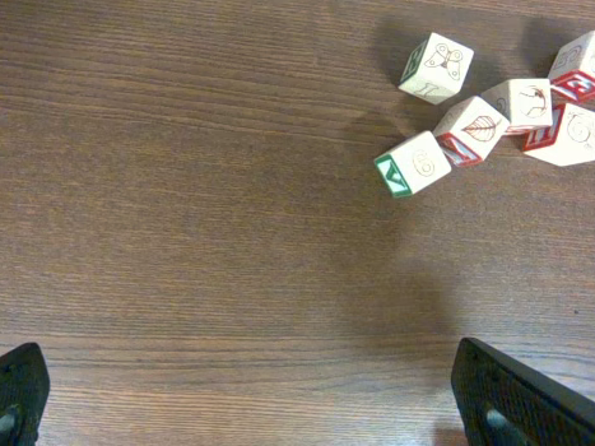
If we cropped this photo down to only its left half, would the green-faced cube at [412, 165] still be in it?
a. yes b. no
=> b.
Within the frame, could more equal-width items be lined up side by side to the right of the pale cube at [437, 65] than to its left?
a. yes b. no
=> b.
